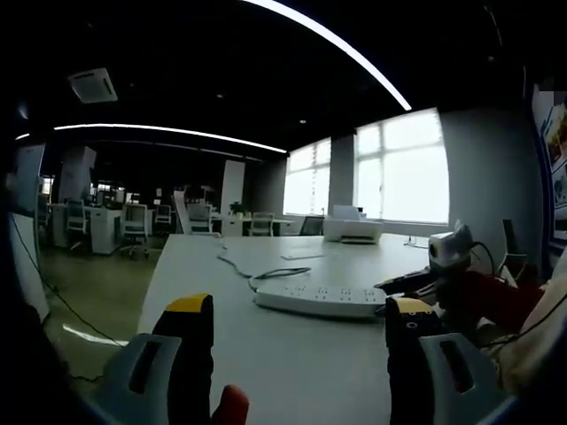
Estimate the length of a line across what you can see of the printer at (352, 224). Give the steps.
Physical size ≈ 43.4 cm
Edges: (323, 224), (382, 224)
Size in the image = 382 - 323 = 59 px
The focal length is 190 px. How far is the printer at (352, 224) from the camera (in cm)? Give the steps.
Distance from the camera = focal length · physical size / size in the image = 190 · 43.4 / 59 = 139.8 cm
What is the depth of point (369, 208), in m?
3.115
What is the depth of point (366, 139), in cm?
318.5
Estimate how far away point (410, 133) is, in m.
2.472
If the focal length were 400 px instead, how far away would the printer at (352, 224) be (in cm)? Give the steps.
Distance from the camera = focal length · physical size / size in the image = 400 · 43.4 / 59 = 294.2 cm
